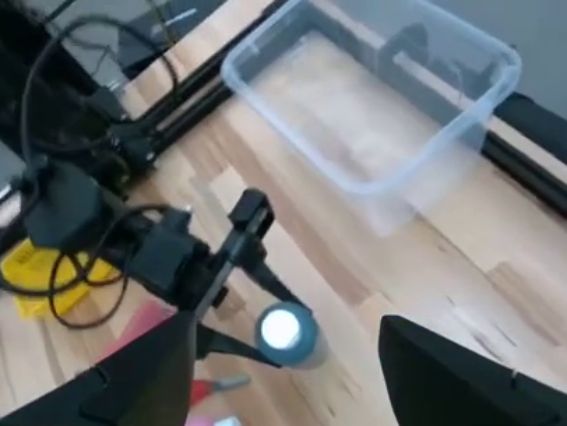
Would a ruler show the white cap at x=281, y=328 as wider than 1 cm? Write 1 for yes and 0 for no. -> 1
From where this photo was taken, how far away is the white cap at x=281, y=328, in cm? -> 35.4 cm
